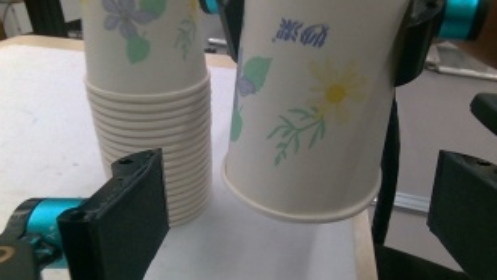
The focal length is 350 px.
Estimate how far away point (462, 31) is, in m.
0.109
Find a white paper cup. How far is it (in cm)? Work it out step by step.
Location: (142, 34)
Opposite edges: (85, 36), (200, 26)
Span in the image = √((200 − 85)² + (36 − 26)²) = 115 px
Real span ≈ 5.8 cm
Depth = focal length × real span ÷ span in the image = 350 × 5.8 ÷ 115 = 17.7 cm
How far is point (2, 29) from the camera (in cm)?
214.5
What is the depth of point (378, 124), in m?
0.117
